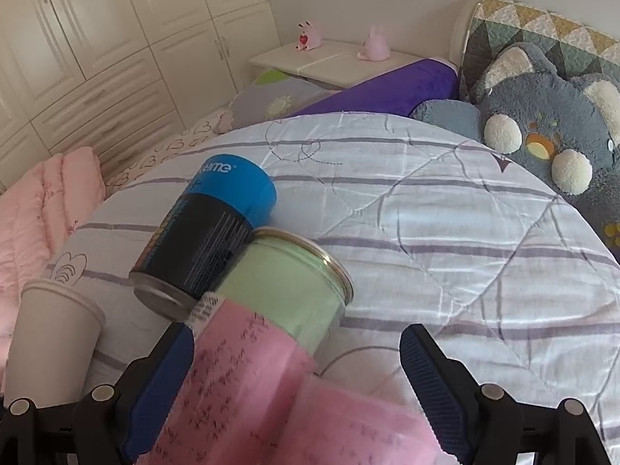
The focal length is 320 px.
**Question:** For a 30 mm opening, is the green-and-pink tin narrow enough? True or false?
**Answer:** False.

**Question:** Tell me the distance from the viewpoint to the pink-wrapped pack.
**Answer:** Roughly 102 mm from the viewpoint.

**Question:** When you look at this photo, can you tell me which of the two, the blue lid or the grey plush toy, is positioned farther away from the camera that took it?
**Answer:** I'd go with the grey plush toy.

